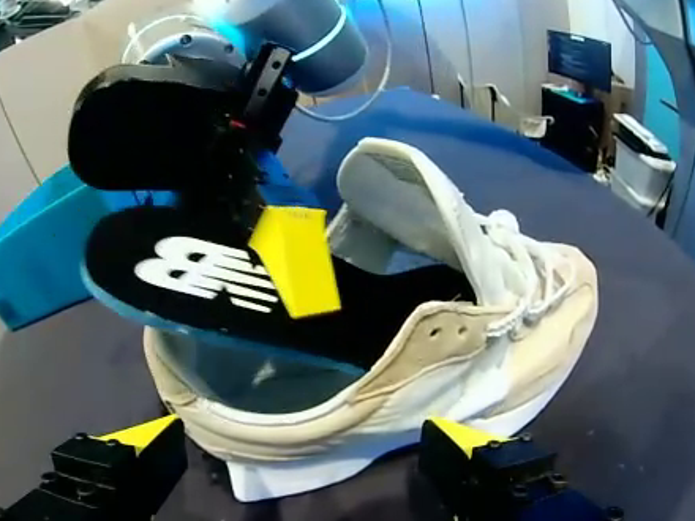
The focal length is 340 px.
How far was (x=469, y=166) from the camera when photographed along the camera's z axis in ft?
1.487

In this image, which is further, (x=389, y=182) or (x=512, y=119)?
(x=512, y=119)

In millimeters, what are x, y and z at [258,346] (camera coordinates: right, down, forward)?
(-27, 26, 96)

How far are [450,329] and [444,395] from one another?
0.127 feet

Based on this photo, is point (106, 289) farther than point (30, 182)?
No

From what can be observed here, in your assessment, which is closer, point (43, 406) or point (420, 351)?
point (420, 351)

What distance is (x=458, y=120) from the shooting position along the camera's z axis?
0.629 m

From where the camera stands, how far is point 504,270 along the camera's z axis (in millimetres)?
147

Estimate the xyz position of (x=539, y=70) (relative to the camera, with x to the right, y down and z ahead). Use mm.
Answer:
(1514, -1487, 1955)

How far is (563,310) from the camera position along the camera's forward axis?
166 millimetres

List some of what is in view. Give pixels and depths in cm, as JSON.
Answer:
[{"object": "sneaker", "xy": [435, 365], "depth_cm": 12.1}, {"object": "insole", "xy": [182, 281], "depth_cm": 9.2}]

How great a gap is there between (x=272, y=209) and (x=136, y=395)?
225 mm

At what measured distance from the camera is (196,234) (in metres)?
0.113

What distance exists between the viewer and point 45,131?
1.488m

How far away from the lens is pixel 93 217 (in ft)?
0.955

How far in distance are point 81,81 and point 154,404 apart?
2655 millimetres

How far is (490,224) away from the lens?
0.174 m

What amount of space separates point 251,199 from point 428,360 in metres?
0.091
